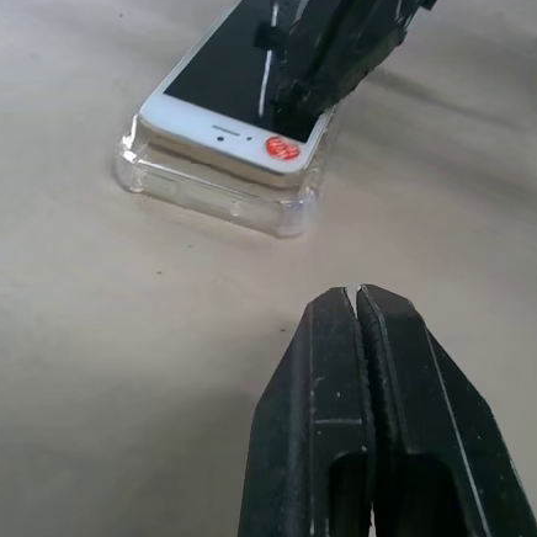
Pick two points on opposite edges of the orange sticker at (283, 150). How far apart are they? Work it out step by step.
Physical size ≈ 1.1 cm
Endpoints: (266, 142), (297, 157)
Size in pixels = √((297 − 266)² + (157 − 142)²) = 34 px
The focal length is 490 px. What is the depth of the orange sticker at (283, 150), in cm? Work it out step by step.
Depth = focal length × physical size / size in pixels = 490 × 1.1 / 34 = 15.9 cm
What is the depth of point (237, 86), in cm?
16.1
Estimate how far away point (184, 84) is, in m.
0.16
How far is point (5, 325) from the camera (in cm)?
10.5
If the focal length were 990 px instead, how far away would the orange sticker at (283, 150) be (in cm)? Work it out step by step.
Depth = focal length × physical size / size in pixels = 990 × 1.1 / 34 = 32.0 cm
